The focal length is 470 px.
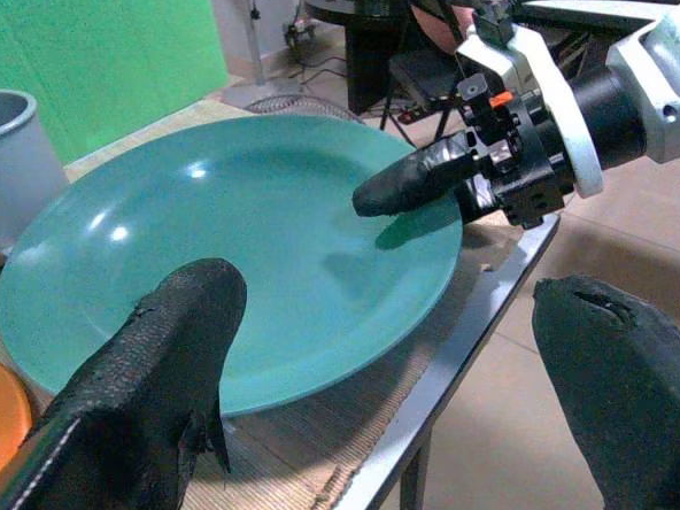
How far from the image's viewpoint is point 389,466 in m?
0.188

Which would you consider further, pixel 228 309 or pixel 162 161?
pixel 162 161

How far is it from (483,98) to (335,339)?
130 mm

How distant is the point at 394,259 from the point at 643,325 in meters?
0.173

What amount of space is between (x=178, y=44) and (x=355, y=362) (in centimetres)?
37.1

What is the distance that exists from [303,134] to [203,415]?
25.7cm

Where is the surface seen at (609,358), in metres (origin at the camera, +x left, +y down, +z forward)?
(-0.043, 0.017, 0.074)

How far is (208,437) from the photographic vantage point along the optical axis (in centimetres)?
8.1

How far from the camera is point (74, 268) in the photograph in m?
0.251

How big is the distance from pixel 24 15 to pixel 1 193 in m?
0.165

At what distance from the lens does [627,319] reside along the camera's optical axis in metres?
0.073

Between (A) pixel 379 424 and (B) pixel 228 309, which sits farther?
(A) pixel 379 424

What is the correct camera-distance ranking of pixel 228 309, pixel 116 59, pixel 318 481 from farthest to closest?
pixel 116 59
pixel 318 481
pixel 228 309

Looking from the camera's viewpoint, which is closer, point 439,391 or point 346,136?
point 439,391

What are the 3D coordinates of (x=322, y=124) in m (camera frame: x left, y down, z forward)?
(0.011, -0.086, 0.311)

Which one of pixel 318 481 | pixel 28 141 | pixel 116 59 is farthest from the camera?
pixel 116 59

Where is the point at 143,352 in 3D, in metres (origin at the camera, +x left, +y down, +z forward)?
(0.027, 0.013, 0.065)

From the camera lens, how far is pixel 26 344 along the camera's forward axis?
197mm

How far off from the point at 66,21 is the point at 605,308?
41.6cm

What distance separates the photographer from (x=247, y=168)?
31.6 cm

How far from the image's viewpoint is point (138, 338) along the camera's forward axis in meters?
0.066

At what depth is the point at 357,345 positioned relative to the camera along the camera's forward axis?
19.9 centimetres

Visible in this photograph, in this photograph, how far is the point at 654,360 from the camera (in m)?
0.064
